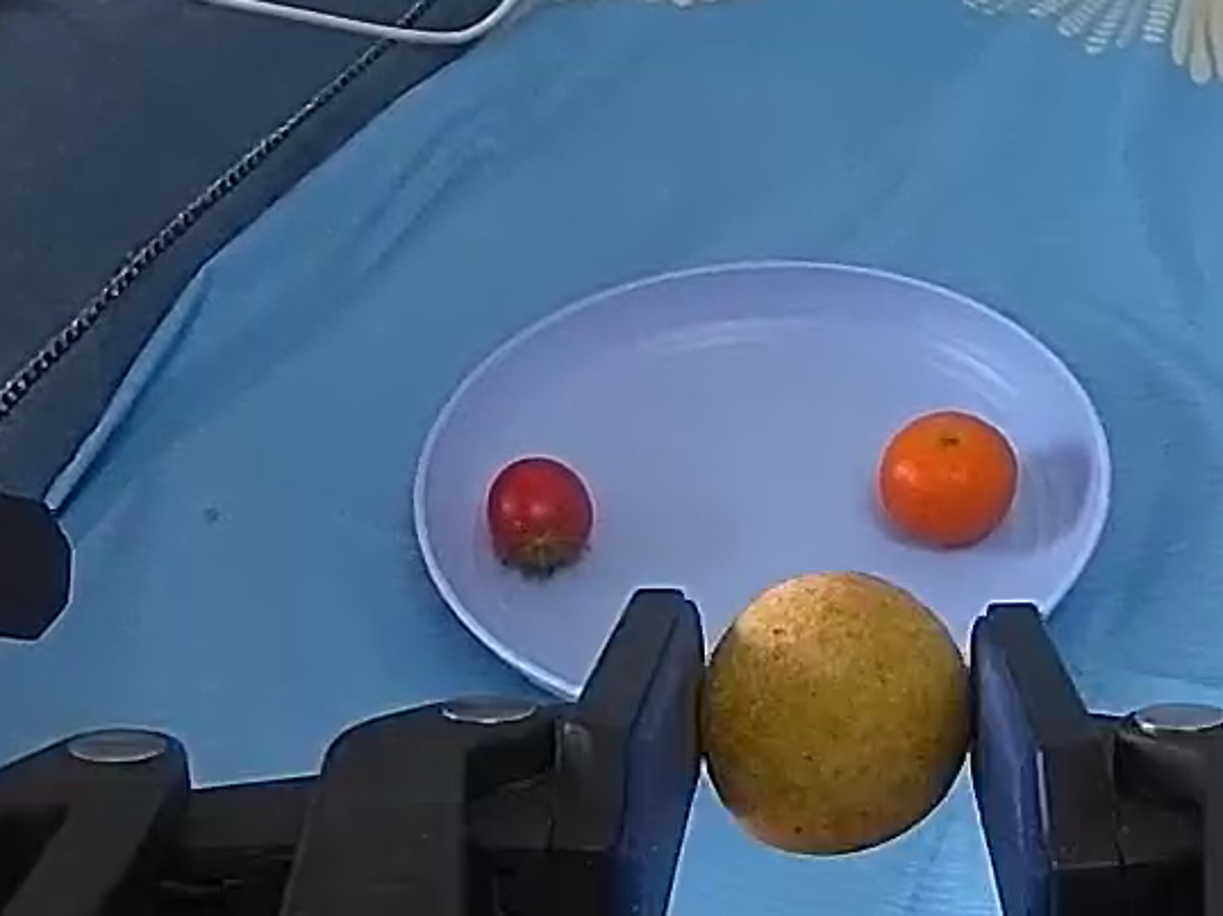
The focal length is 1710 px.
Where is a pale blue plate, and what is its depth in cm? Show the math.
Position in the image: (724, 414)
Edges: (416, 509), (1099, 418)
Apparent span = sqrt((1099 - 416)^2 + (509 - 418)^2) = 689 px
Physical span ≈ 19.9 cm
Distance from the camera = focal length * physical span / apparent span = 1710 * 19.9 / 689 = 49.4 cm
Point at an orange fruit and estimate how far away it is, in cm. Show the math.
Position in the image: (951, 476)
Edges: (878, 479), (1017, 479)
Apparent span = 1017 - 878 = 139 px
Physical span ≈ 3.9 cm
Distance from the camera = focal length * physical span / apparent span = 1710 * 3.9 / 139 = 48.0 cm
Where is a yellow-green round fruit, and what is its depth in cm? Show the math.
Position in the image: (837, 689)
Edges: (834, 573), (834, 853)
Apparent span = 853 - 573 = 280 px
Physical span ≈ 2.1 cm
Distance from the camera = focal length * physical span / apparent span = 1710 * 2.1 / 280 = 12.8 cm
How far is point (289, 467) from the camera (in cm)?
51.2
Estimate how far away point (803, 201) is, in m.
0.628
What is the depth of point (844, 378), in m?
0.534
